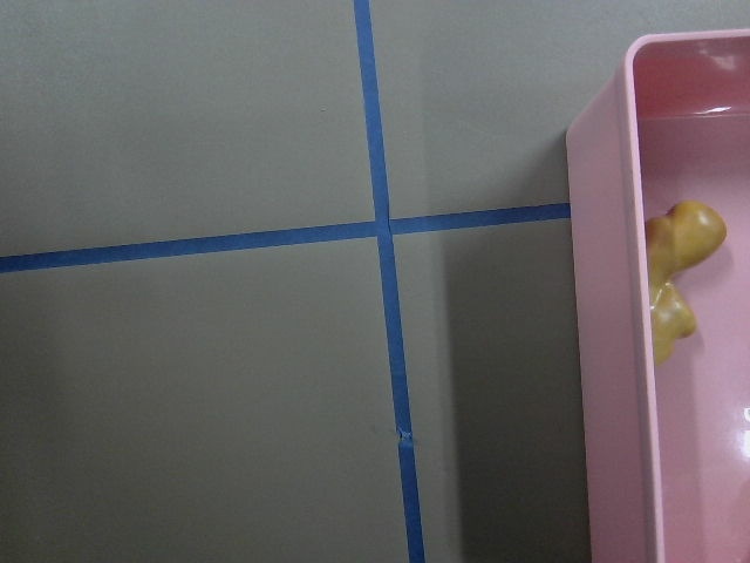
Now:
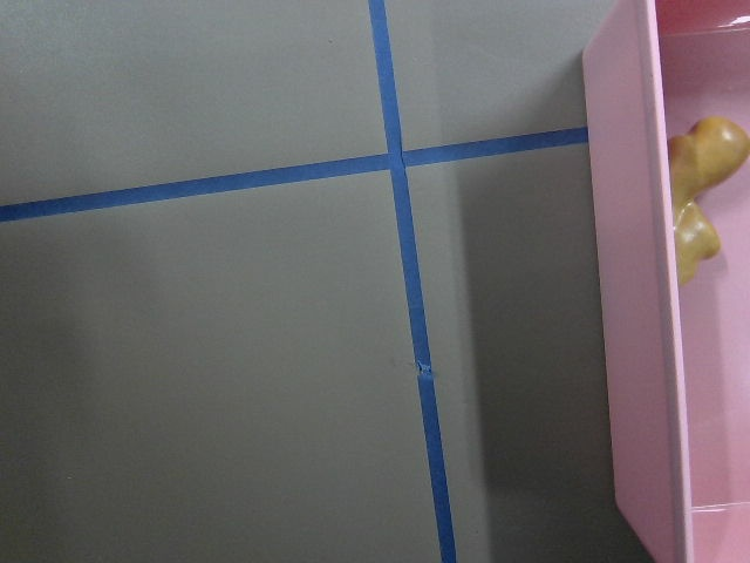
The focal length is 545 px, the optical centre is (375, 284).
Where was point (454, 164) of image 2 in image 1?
[439, 234]
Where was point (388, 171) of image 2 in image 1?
[375, 238]
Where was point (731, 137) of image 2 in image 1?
[707, 222]
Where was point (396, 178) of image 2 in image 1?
[383, 246]
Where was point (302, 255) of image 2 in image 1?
[287, 317]
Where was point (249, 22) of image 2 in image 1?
[243, 89]
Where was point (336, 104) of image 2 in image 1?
[326, 172]
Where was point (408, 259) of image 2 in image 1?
[392, 326]
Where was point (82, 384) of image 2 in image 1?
[57, 441]
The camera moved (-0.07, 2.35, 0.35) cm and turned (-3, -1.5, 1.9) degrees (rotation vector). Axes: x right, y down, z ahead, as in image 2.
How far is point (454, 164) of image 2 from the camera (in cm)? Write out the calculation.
In image 1: (439, 234)
Lens distortion: small
Corrected for the turn = (439, 234) rotated by (3, 1.5, -1.9) degrees = (452, 202)
Parallax in y = 202 − 164 = 38 px
Pixels from centre = 202 − 284 = -82 px
Depth = (focal length × move down − pixels from centre × move ahead) / parallax = (545 × 2.35 − (-82) × 0.35) / 38 = (1280.75 − (-28.7)) / 38 = 1309.45 / 38 = 34.5 cm
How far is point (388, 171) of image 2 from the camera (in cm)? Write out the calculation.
In image 1: (375, 238)
Lens distortion: small
Corrected for the turn = (375, 238) rotated by (3, 1.5, -1.9) degrees = (387, 209)
Parallax in y = 209 − 171 = 38 px
Pixels from centre = 209 − 284 = -75 px
Depth = (focal length × move down − pixels from centre × move ahead) / parallax = (545 × 2.35 − (-75) × 0.35) / 38 = (1280.75 − (-26.25)) / 38 = 1307 / 38 = 34.4 cm
